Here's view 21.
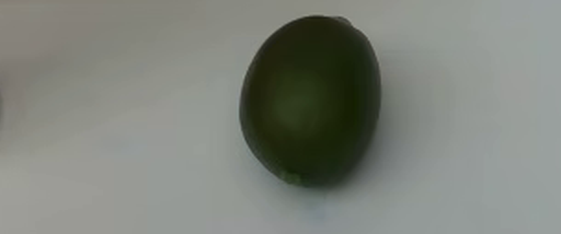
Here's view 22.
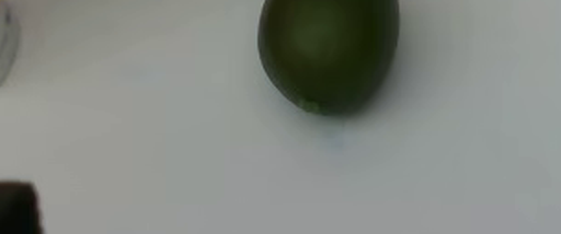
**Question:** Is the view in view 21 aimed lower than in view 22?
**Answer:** no

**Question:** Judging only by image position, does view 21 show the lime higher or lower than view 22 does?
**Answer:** lower

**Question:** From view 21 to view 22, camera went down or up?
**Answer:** down

